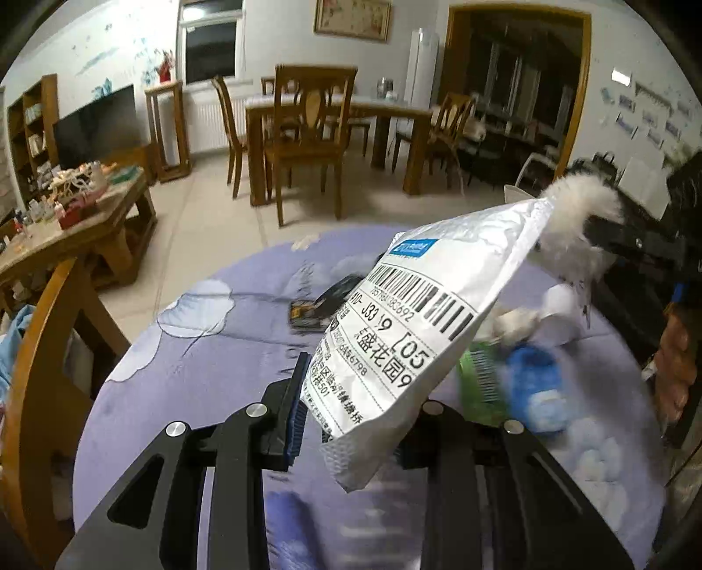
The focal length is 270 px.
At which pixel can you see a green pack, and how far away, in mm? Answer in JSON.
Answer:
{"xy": [481, 382], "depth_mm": 172}

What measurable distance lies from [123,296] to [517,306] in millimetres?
1666

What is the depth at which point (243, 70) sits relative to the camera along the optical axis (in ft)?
7.379

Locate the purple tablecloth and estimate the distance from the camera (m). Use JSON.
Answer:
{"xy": [184, 377], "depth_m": 0.164}

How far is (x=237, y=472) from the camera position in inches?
1.96

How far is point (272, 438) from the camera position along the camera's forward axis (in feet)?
0.223

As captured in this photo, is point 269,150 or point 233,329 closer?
point 233,329

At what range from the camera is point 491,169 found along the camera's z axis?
2.736m

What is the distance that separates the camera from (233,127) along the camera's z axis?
1.637 metres

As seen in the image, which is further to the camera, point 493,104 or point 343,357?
point 493,104

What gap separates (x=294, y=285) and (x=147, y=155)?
3083mm

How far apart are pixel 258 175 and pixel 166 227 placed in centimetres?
79.3

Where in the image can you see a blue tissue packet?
(538,395)

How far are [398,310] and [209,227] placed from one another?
1896 millimetres

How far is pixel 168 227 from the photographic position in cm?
164.6

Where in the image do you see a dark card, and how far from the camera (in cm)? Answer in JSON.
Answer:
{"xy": [318, 307], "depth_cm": 22.5}

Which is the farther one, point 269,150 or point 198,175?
point 198,175

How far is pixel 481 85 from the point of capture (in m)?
3.127

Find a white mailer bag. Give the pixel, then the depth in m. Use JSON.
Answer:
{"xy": [421, 316], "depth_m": 0.061}

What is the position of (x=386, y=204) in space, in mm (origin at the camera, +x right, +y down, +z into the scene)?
(331, -717, 2085)

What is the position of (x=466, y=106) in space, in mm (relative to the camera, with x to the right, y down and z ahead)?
(1185, -1820, 1987)

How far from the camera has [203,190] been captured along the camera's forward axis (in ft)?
6.963
